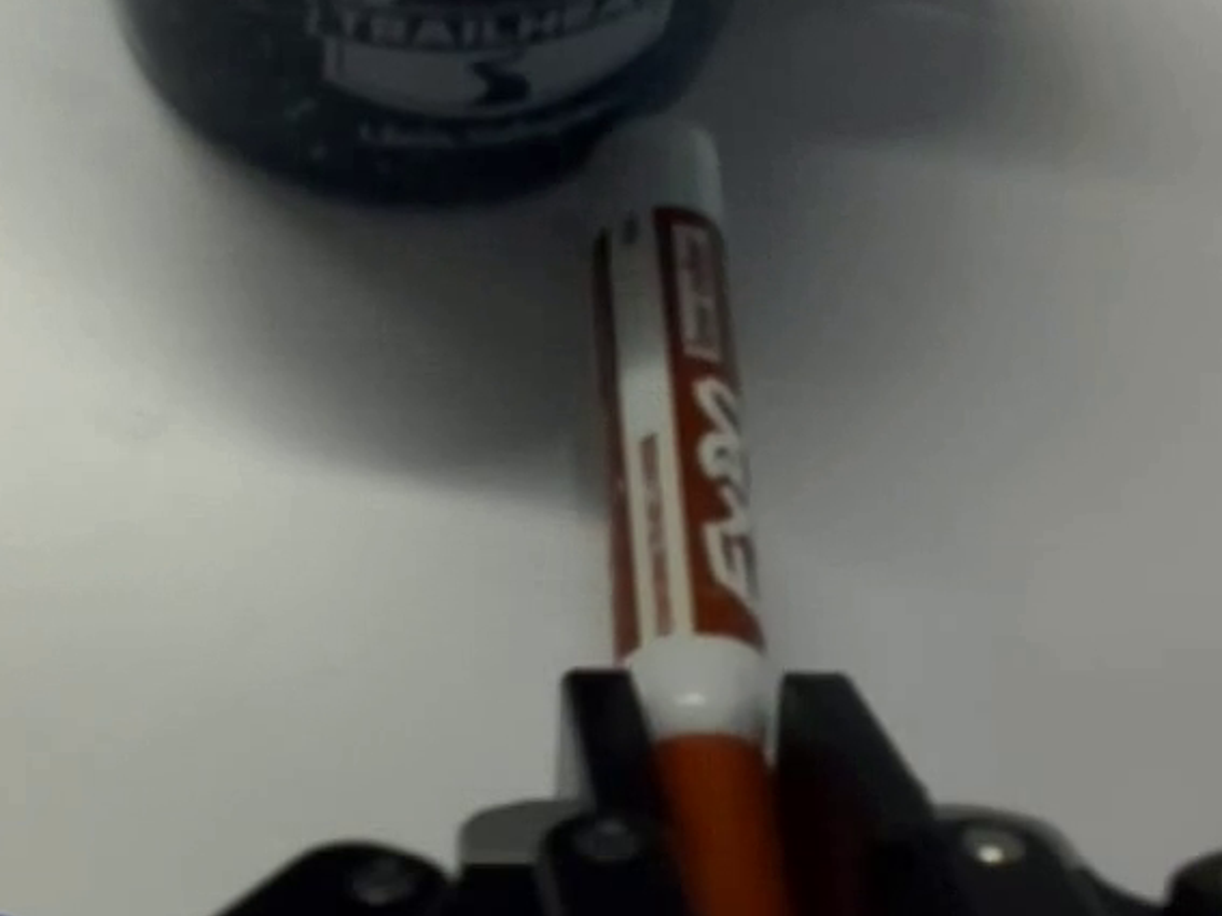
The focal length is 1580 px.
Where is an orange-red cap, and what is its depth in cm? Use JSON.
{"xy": [716, 772], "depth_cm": 16.5}
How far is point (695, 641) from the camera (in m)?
0.174
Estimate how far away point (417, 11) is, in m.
0.175
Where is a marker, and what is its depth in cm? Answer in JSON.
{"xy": [669, 378], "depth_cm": 19.2}
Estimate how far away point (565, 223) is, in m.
0.225
